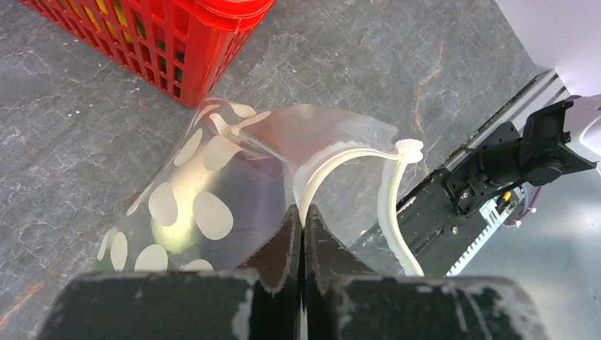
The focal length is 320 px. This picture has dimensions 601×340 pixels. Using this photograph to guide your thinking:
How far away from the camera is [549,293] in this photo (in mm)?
510

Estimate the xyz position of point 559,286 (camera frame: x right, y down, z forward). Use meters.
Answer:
(0.430, 0.194, 0.520)

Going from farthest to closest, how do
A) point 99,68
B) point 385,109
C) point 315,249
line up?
1. point 385,109
2. point 99,68
3. point 315,249

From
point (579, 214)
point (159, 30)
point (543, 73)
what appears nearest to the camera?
point (159, 30)

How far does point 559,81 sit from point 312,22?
537 mm

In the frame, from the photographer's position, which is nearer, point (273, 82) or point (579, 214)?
point (273, 82)

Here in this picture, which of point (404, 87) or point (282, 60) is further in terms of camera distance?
point (404, 87)

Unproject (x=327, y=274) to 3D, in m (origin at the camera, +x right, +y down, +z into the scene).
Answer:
(0.006, 0.024, 0.074)

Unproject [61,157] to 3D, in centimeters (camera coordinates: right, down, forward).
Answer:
(-23.0, -1.2, 31.4)

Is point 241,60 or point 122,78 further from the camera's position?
point 241,60

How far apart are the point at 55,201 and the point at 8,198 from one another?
0.04 meters

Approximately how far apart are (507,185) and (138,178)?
1.662ft

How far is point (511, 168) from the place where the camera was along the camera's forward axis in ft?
1.46

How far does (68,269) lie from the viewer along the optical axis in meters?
0.30

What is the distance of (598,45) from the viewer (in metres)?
0.56

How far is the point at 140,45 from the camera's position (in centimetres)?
26.0

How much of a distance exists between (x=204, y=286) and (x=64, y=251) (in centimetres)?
34.5

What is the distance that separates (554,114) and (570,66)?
336 mm

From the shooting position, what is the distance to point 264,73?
0.41 metres

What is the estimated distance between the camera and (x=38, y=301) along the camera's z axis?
11.32 inches

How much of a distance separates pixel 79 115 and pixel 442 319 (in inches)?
15.12

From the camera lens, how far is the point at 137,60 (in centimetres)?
29.6

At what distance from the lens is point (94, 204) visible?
316 millimetres
